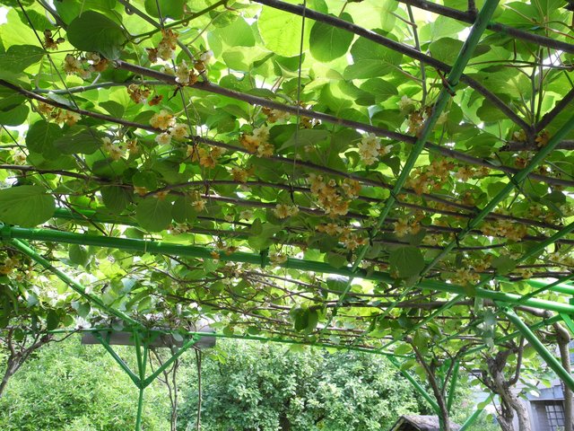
greater camera distance (the green leaf at (x=96, y=34), the flower cluster at (x=430, y=176)) - the flower cluster
